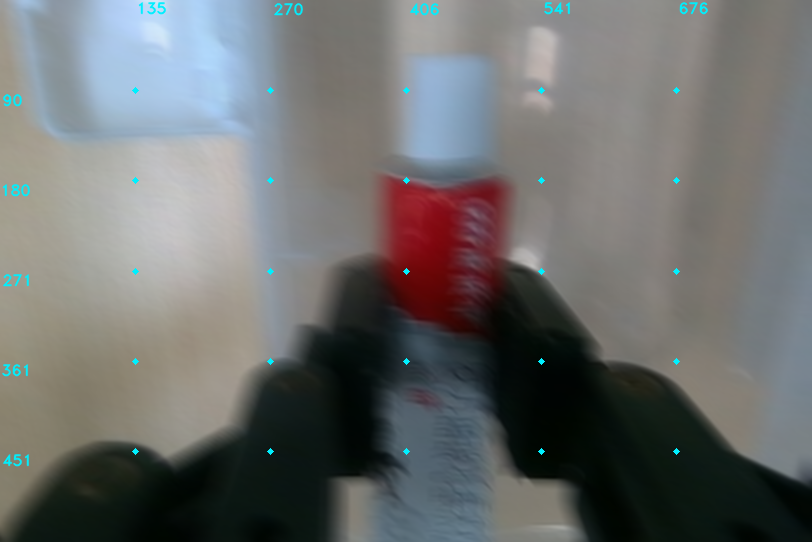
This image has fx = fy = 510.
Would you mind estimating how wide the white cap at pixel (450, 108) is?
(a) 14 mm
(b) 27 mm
(a)
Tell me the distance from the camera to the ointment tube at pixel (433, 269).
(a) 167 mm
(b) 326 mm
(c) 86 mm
(c)
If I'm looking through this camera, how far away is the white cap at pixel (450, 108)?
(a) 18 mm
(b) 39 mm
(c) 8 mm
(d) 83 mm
(d)
